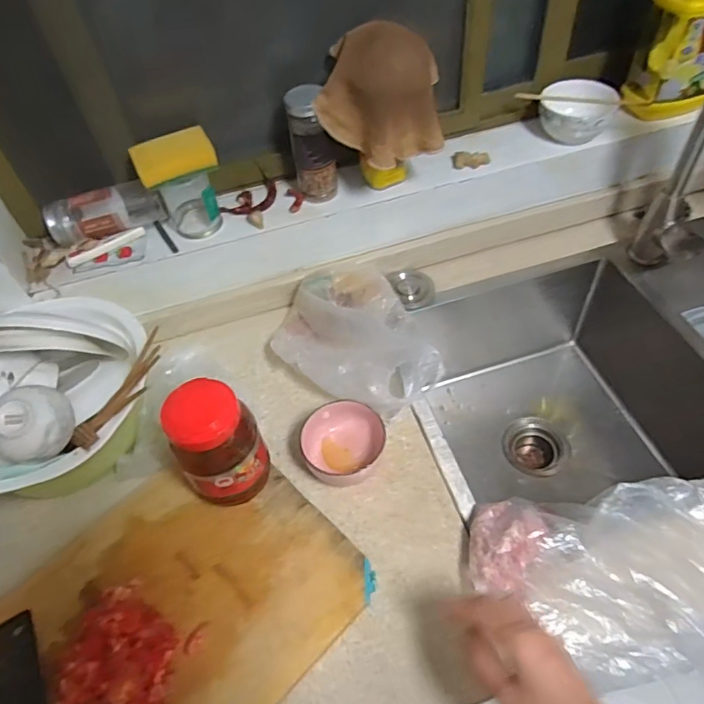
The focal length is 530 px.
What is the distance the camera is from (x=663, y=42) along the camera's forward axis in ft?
2.558

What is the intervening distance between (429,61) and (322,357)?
0.401 metres

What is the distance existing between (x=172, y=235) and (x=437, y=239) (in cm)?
41.4

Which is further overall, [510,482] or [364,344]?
[510,482]

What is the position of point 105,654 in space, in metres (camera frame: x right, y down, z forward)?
(-0.242, 0.297, 0.520)

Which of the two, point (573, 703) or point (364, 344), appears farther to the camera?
point (364, 344)

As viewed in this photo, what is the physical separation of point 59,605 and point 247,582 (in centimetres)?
20.1

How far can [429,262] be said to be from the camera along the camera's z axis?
2.903 feet

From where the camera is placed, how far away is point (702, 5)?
0.710 m

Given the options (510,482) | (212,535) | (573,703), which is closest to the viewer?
(573,703)

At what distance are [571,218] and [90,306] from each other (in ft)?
2.477

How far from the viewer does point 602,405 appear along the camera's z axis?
969 mm

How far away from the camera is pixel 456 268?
89.3 centimetres

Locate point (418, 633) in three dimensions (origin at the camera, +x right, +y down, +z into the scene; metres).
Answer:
(0.069, 0.293, 0.552)

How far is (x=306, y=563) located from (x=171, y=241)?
1.561 feet

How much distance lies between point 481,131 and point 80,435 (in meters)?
0.744

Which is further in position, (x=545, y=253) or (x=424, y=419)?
(x=545, y=253)

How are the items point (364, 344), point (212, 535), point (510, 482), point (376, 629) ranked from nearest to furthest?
point (376, 629)
point (212, 535)
point (364, 344)
point (510, 482)

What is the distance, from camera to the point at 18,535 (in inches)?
26.31

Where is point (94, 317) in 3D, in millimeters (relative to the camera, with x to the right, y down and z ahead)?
(-334, -45, 687)

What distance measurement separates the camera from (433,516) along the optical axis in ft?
2.066

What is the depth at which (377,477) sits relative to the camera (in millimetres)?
667

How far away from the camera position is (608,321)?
0.907m
